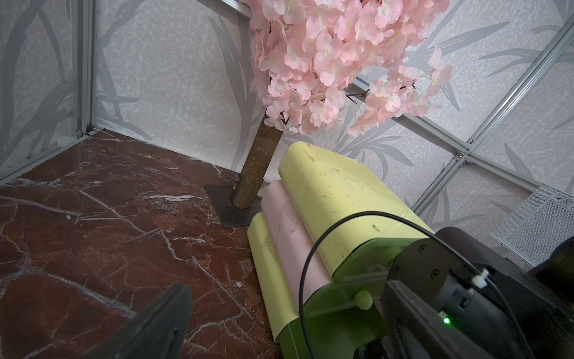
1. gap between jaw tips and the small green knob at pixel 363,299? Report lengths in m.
0.238 meters, roughly.
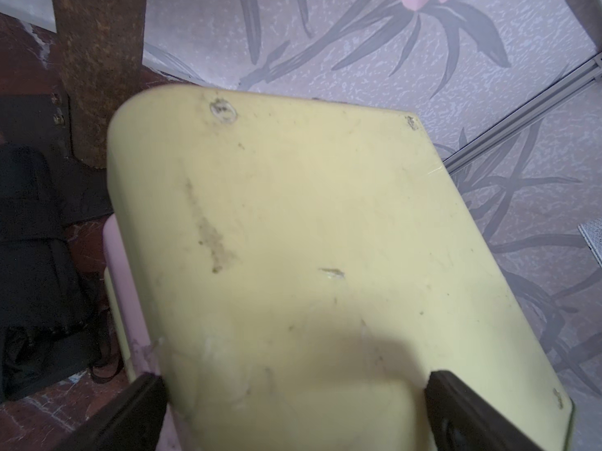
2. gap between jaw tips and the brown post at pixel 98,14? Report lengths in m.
0.224 meters, roughly.
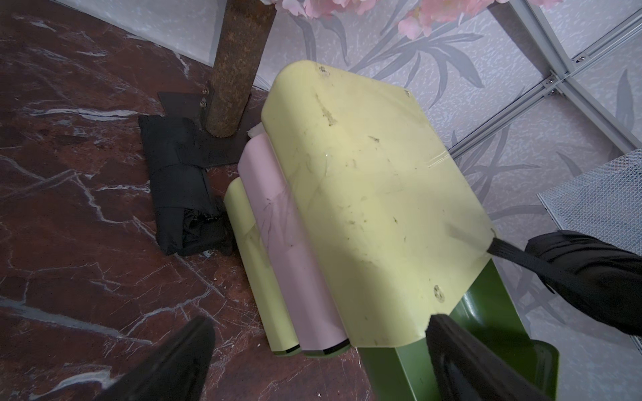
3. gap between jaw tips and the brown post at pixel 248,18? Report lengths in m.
0.284 meters, roughly.
